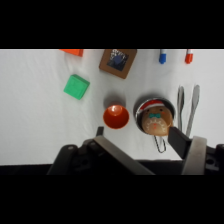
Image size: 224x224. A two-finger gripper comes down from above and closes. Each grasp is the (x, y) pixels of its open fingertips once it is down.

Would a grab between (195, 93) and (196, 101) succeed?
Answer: No

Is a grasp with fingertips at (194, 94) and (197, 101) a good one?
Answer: No

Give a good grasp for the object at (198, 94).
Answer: [[191, 98], [199, 97]]

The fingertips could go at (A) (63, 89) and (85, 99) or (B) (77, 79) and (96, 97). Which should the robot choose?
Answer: A

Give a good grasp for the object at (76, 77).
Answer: [[66, 80], [88, 92]]

